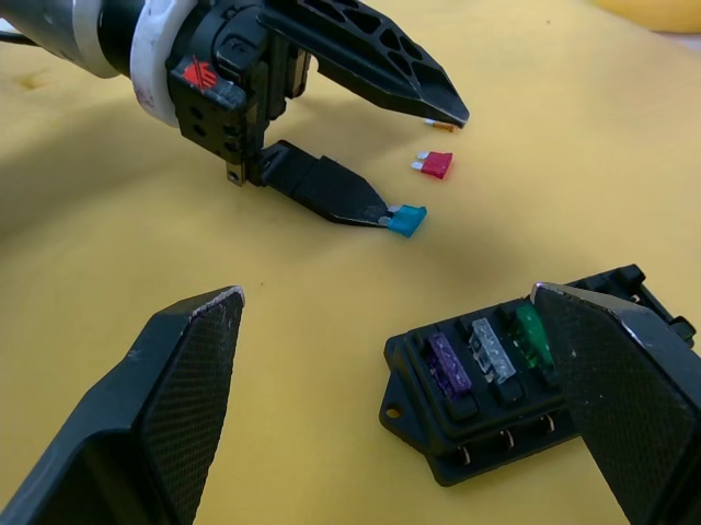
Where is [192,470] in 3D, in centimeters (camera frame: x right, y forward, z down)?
(-2.6, 7.2, 3.5)

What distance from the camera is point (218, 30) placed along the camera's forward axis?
0.522 feet

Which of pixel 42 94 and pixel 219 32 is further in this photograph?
pixel 42 94

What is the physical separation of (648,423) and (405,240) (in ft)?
0.496

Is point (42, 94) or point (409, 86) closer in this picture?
point (409, 86)

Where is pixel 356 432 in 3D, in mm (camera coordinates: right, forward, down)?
(2, 155, 62)

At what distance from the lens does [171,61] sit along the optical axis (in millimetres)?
163

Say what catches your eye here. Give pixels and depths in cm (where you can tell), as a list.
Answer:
- red fuse [435,164]: 24.0 cm
- teal fuse [408,219]: 21.2 cm
- orange fuse [438,126]

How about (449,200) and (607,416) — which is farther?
(449,200)

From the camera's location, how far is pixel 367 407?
161 mm

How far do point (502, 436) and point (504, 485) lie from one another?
0.017m

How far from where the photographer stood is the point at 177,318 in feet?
0.247

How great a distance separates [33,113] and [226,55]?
0.191 m

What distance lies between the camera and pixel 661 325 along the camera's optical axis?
7.2 centimetres

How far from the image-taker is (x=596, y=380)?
80 millimetres

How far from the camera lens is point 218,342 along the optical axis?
8.8 centimetres

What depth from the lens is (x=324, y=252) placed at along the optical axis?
0.205 metres

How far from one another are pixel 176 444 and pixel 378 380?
4.31 inches
